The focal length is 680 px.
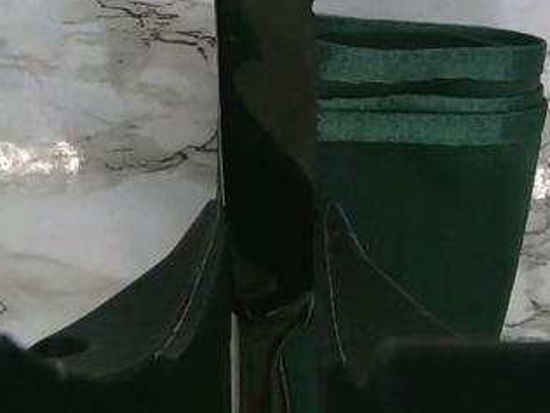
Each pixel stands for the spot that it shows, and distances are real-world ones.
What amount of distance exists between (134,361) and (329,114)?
90 millimetres

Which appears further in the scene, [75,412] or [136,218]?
[136,218]

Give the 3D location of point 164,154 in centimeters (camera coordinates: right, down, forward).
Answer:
(-2.9, -1.4, 18.2)

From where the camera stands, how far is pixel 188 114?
0.586 ft

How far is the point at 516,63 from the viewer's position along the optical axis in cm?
15.1

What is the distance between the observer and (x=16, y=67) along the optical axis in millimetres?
170

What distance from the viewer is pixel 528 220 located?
186 millimetres

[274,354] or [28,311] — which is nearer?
[274,354]

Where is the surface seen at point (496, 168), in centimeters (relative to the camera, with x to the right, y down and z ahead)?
(5.5, -1.0, 16.6)

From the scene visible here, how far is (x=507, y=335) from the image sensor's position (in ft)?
0.71

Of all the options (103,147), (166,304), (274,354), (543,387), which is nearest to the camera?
(543,387)

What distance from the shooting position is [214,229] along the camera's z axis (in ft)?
0.41

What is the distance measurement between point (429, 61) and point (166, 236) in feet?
0.29

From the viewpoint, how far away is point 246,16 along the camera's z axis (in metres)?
0.10

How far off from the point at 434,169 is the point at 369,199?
0.02 metres

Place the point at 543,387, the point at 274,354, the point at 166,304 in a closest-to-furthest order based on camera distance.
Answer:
the point at 543,387, the point at 166,304, the point at 274,354

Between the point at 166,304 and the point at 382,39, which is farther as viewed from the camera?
the point at 382,39

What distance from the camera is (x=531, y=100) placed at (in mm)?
158

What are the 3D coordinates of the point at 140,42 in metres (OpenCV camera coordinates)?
(-0.034, -0.041, 0.170)

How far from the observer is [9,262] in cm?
19.0

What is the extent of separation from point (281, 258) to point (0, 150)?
89 mm

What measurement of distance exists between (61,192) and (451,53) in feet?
0.35

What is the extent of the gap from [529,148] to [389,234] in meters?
0.04
